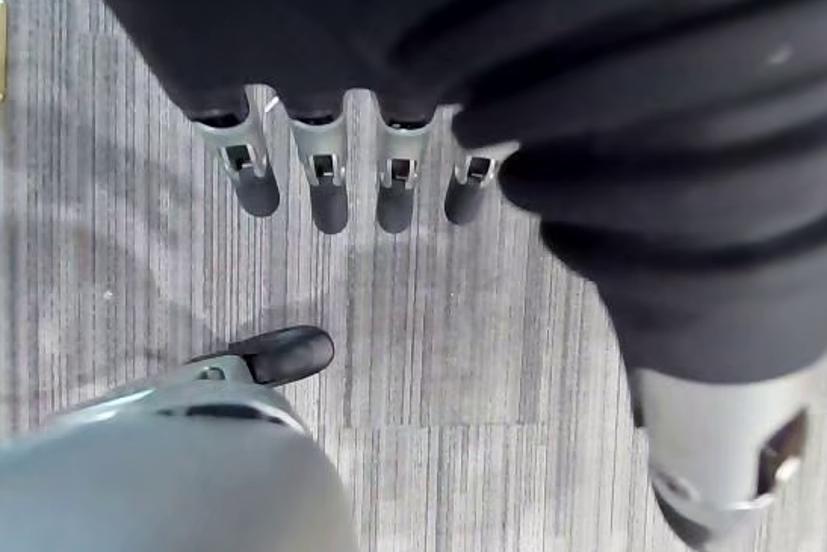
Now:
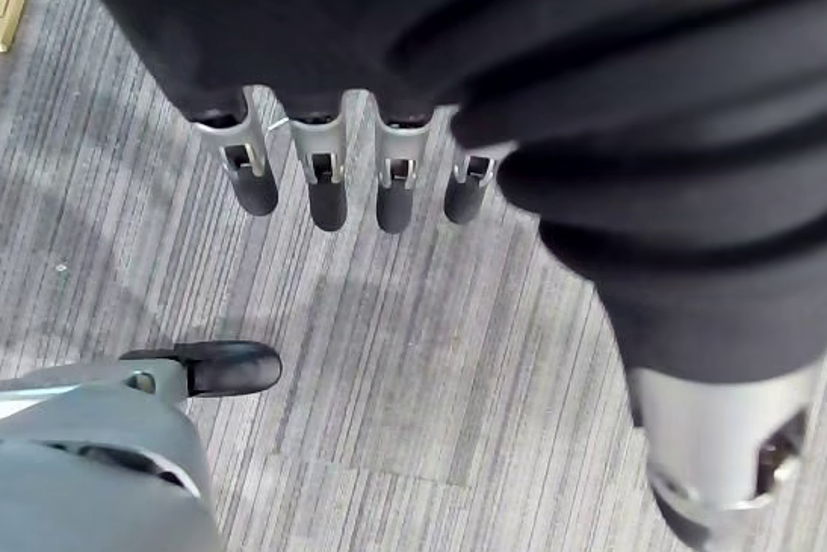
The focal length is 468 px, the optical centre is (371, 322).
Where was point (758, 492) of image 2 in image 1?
on the gripper
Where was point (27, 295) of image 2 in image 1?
[84, 328]
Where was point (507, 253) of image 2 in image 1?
hidden
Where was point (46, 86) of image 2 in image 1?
[48, 124]
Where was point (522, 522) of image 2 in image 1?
[603, 446]
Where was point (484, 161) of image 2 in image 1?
on the gripper
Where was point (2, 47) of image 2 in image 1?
out of view
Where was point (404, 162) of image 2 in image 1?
on the gripper
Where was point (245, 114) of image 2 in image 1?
on the gripper
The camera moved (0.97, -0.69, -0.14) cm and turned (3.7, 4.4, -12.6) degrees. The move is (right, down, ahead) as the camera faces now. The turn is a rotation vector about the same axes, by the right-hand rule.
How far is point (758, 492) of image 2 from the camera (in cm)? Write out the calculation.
In image 1: it moves with the camera, so can't triangulate
Depth by eye ~ 8.1 cm
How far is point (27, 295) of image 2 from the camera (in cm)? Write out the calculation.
In image 1: (84, 328)
Lens distortion: small
With the camera's turn undone = (84, 328) rotated by (-3.7, -4.4, 12.6) degrees = (35, 289)
Shift in x = 35 - 27 = 8 px, too small to triangulate
Depth by eye ~ 54.2 cm
